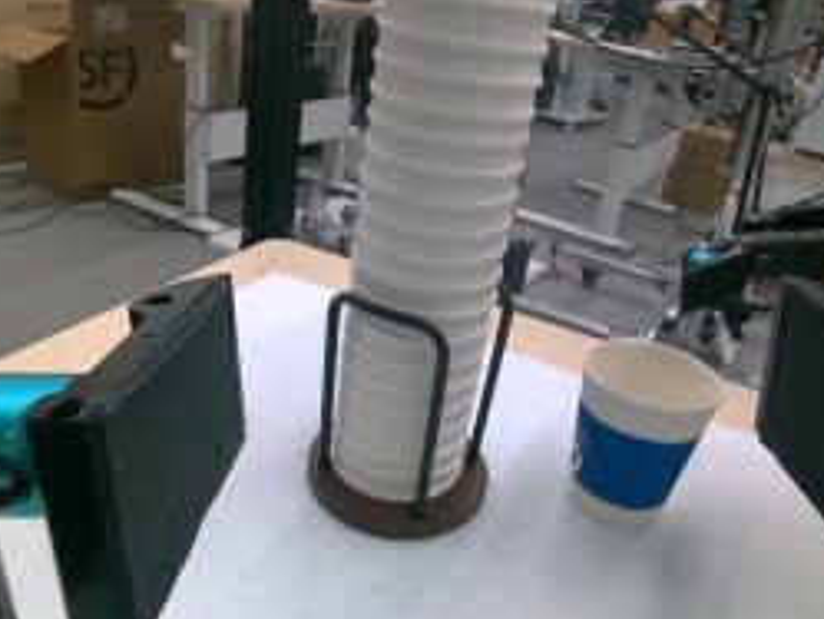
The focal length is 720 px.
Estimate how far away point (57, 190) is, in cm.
245.7
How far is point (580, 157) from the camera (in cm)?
413.7
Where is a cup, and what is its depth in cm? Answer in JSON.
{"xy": [630, 422], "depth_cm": 38.4}
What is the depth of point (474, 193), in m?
0.325
